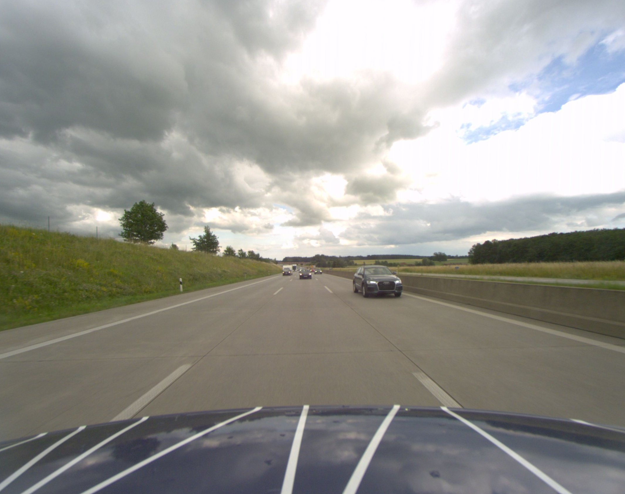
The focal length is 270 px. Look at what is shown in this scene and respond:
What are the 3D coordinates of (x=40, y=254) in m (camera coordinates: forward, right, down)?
(16.84, -17.48, 0.53)

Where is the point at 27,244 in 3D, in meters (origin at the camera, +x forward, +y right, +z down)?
(17.59, -19.05, -0.09)

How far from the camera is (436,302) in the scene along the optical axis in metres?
11.3

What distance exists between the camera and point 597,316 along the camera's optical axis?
5.57 meters

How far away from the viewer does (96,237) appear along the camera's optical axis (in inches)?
1059

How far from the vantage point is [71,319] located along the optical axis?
939cm

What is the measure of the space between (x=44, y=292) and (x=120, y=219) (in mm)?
33646

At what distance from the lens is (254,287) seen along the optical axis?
23868 mm

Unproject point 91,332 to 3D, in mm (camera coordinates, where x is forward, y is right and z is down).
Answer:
(7344, -6341, 2465)

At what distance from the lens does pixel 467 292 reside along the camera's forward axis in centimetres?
1008

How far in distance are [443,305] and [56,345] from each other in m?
12.1

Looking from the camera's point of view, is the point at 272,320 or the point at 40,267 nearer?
the point at 272,320

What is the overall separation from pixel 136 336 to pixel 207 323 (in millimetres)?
1925

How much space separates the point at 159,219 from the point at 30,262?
29121 mm

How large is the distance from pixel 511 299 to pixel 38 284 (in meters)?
20.9

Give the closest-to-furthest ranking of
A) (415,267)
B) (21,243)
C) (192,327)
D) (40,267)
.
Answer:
(192,327) < (40,267) < (21,243) < (415,267)

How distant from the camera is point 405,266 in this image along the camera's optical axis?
78718 mm

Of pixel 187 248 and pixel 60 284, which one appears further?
pixel 187 248

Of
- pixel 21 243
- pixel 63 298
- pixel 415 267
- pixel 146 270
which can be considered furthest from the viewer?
pixel 415 267

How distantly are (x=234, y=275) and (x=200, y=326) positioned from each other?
38.8 meters

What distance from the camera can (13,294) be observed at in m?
11.7

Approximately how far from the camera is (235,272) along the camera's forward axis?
4901cm

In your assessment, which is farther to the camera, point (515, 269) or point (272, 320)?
point (515, 269)
